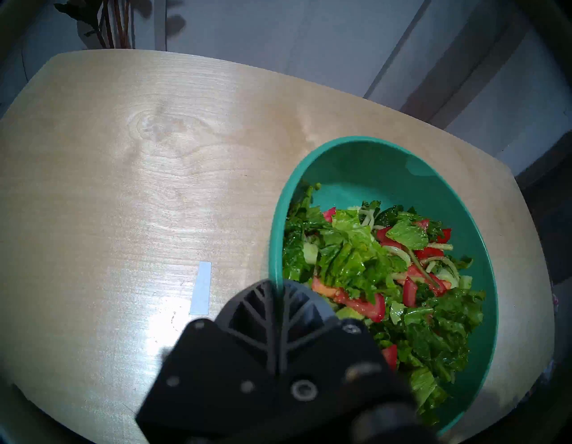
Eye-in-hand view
Could you figure out which of the point at column 257, row 238 and the salad near column 365, row 267 is farther away?

The point at column 257, row 238 is farther.

Can you tell if the point at column 381, row 276 is closer to the camera than the point at column 490, row 184? Write 1 for yes and 0 for no.

1

Looking at this photo, what's the depth of the point at column 194, row 58? Round it.

The point at column 194, row 58 sits about 12 inches away.

Guess how far the point at column 125, row 131 is from the lens. Round it.

Somewhere near 9 inches.

Which is further off, the point at column 155, row 326 or the point at column 358, row 339?

That's the point at column 155, row 326.

